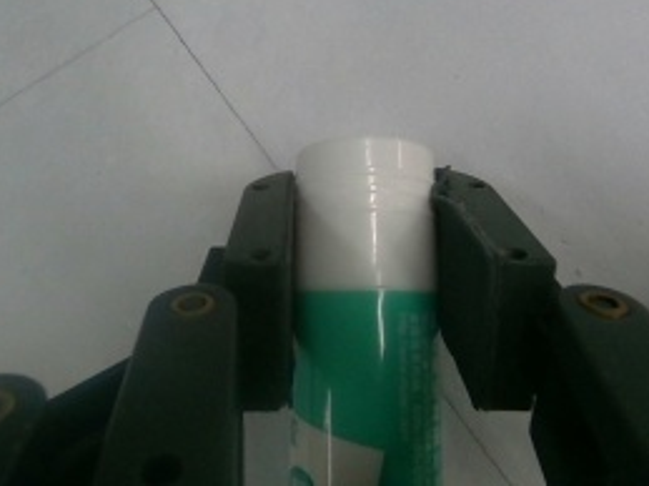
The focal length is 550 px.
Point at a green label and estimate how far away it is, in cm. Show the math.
Location: (364, 379)
Opposite edges: (367, 291), (367, 444)
Apparent size = 444 - 291 = 153 px
True size ≈ 2.0 cm
Distance from the camera = focal length · true size / apparent size = 550 · 2.0 / 153 = 7.2 cm
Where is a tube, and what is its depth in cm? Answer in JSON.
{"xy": [364, 437], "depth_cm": 7.3}
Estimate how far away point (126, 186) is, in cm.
11.4
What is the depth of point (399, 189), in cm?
8.3
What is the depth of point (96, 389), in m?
0.066
